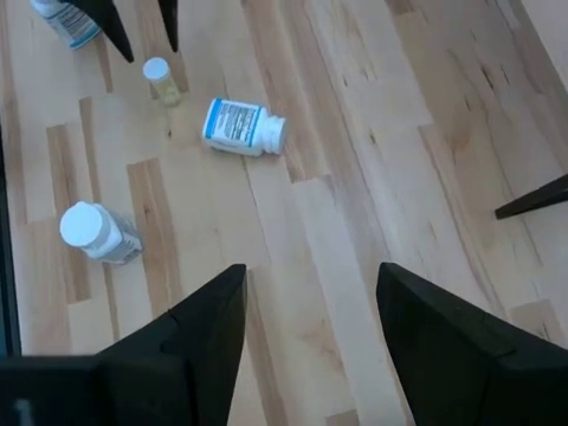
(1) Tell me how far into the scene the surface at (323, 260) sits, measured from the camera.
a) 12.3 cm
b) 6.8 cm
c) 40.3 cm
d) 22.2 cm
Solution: c
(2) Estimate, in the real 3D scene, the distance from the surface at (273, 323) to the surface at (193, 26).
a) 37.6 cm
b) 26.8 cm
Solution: a
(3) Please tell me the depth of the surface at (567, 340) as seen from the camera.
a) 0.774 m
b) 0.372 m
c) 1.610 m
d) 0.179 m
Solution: b
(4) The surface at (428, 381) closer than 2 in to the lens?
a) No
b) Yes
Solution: a
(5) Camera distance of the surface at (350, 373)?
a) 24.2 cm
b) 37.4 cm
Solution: b
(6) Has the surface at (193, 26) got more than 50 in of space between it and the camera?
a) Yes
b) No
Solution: b
